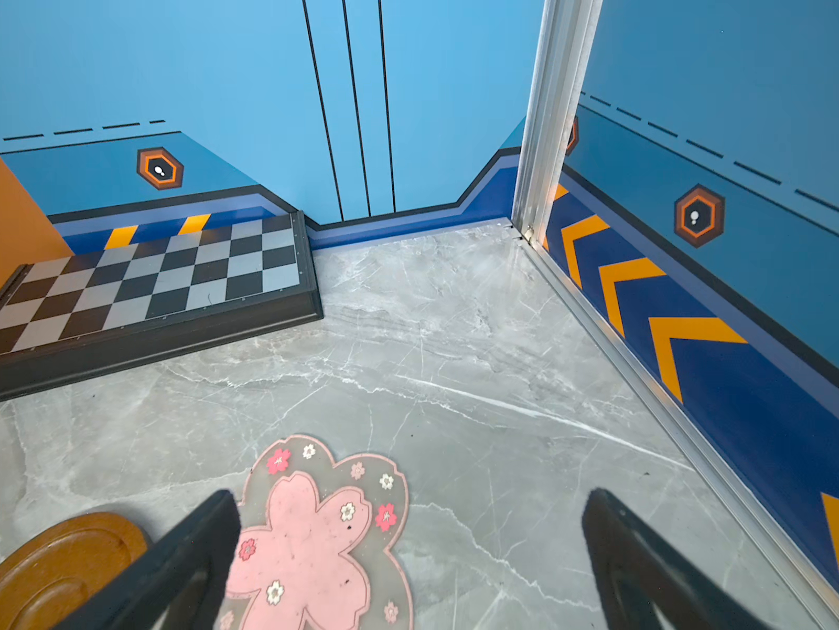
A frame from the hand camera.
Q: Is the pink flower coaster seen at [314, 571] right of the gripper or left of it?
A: left
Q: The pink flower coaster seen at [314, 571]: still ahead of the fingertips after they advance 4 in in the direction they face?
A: No
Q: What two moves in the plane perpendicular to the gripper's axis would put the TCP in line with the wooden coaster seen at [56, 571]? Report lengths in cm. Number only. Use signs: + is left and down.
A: (21.9, 15.1)
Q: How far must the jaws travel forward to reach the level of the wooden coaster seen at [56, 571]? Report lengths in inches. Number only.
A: 2.7
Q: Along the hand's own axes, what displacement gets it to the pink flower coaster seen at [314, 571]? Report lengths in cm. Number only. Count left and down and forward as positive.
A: (5.7, 15.0, 6.5)
